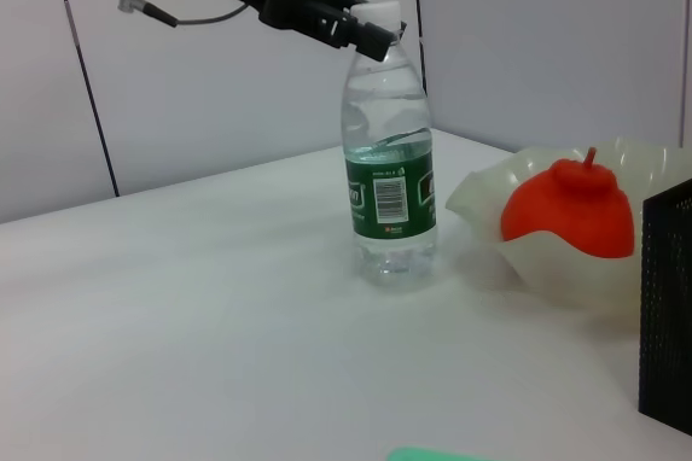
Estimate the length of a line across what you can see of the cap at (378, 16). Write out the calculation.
Physical size: about 3.0 cm
Endpoints: (354, 16), (400, 16)
Apparent size = 400 - 354 = 46 px
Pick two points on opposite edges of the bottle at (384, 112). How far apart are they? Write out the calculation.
Physical size: about 18.8 cm
Endpoints: (376, 4), (399, 283)
Apparent size = sqrt((399 - 376)^2 + (283 - 4)^2) = 280 px
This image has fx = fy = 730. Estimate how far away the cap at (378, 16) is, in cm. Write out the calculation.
Depth = focal length * physical size / apparent size = 730 * 3.0 / 46 = 47.6 cm
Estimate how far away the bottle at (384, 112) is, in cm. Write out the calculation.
Depth = focal length * physical size / apparent size = 730 * 18.8 / 280 = 49.0 cm
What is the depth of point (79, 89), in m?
0.806
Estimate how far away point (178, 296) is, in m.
0.564
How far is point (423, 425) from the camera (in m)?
0.374
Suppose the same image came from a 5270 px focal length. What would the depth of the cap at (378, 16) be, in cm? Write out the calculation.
Depth = focal length * physical size / apparent size = 5270 * 3.0 / 46 = 343.7 cm
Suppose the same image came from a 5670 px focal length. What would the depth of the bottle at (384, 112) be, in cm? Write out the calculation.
Depth = focal length * physical size / apparent size = 5670 * 18.8 / 280 = 380.7 cm
